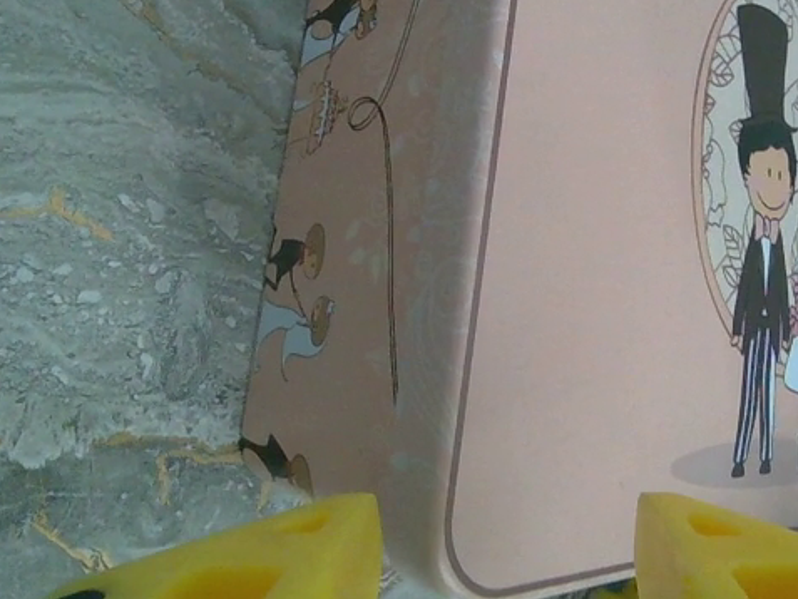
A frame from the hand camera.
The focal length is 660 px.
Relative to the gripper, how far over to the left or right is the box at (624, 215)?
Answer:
2.3 centimeters to the right
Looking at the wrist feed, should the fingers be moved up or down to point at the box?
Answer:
up
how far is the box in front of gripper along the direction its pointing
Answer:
5.6 centimeters
